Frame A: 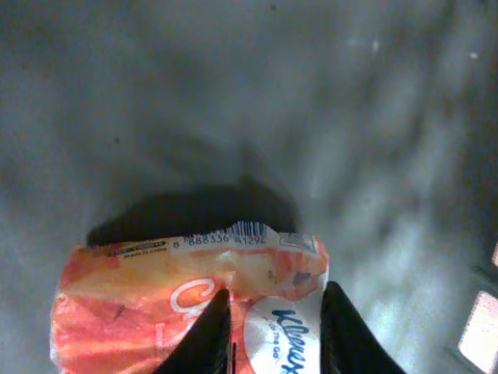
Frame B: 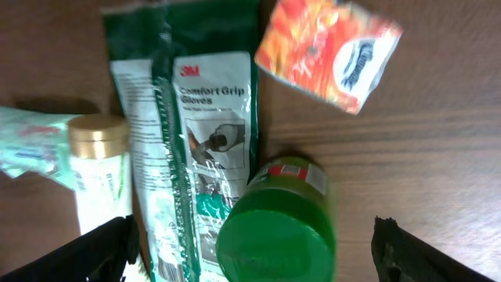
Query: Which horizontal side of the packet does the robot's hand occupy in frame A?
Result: right
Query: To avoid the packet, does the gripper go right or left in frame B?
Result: left
